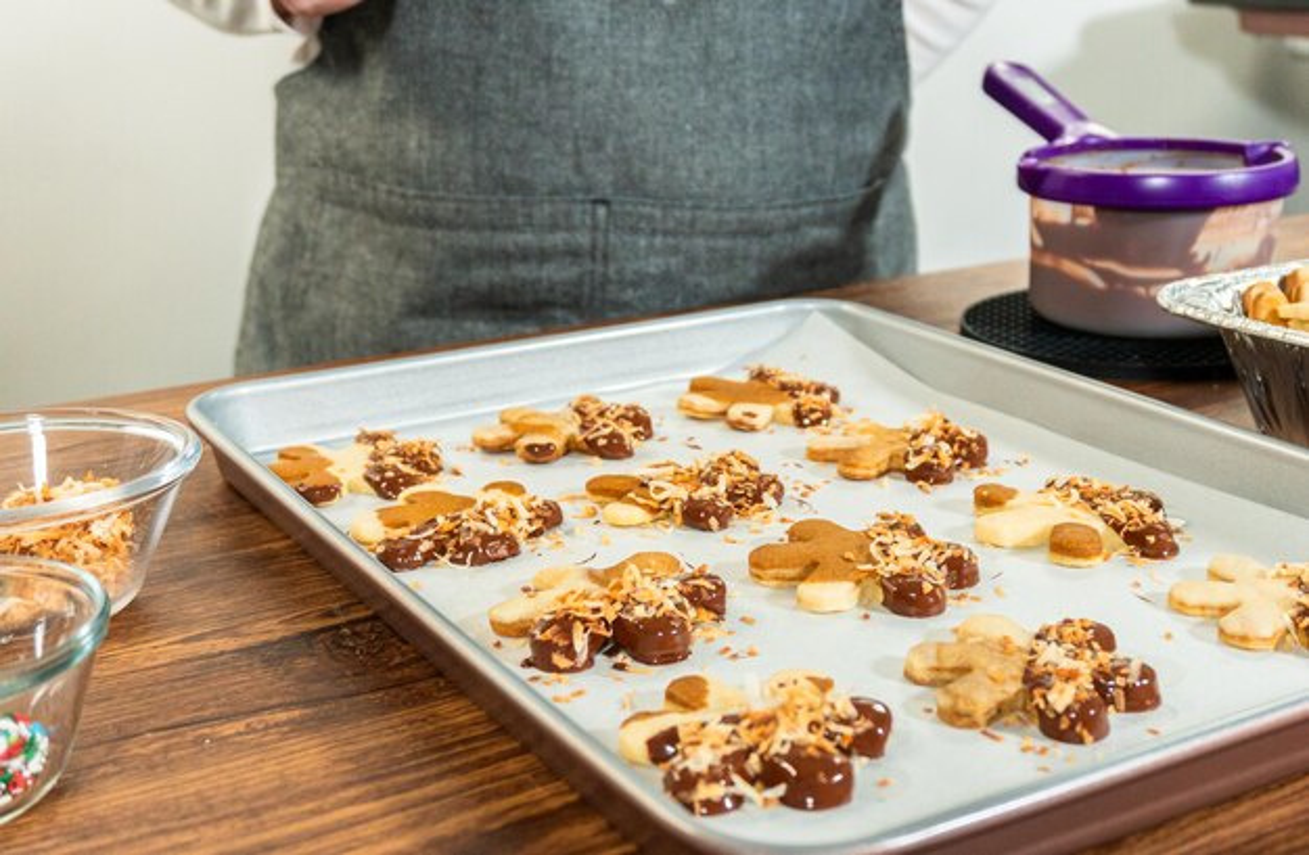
Input: Depth-wise, point (619, 521) or the gingerbread man cookie located at (758, 743): which comes first?
A. point (619, 521) B. the gingerbread man cookie located at (758, 743)
Output: B. the gingerbread man cookie located at (758, 743)
Input: Where along the depth axis is the purple saucepan located at (1134, 210), counting from the camera?
A. 0.69 m B. 1.35 m
Output: B. 1.35 m
Input: What's the depth of the purple pot handle located at (1038, 103) in this frame?
A. 1.51 m B. 4.33 m C. 0.89 m D. 2.55 m
Output: A. 1.51 m
Input: Estimate depth: the black trivet located at (1092, 348).
A. 1.37 m B. 0.69 m
Output: A. 1.37 m
Input: How far is it from the purple pot handle located at (1038, 103) over to the purple saucepan located at (1134, 210)?
A. 0.17 m B. 0.10 m
Output: A. 0.17 m
Input: what depth is point (935, 394) at
A. 1.31 m B. 0.14 m C. 0.30 m D. 0.63 m
Output: A. 1.31 m
Input: Given point (622, 360) and point (63, 605), return the one farther from the camera.
A. point (622, 360) B. point (63, 605)
Output: A. point (622, 360)
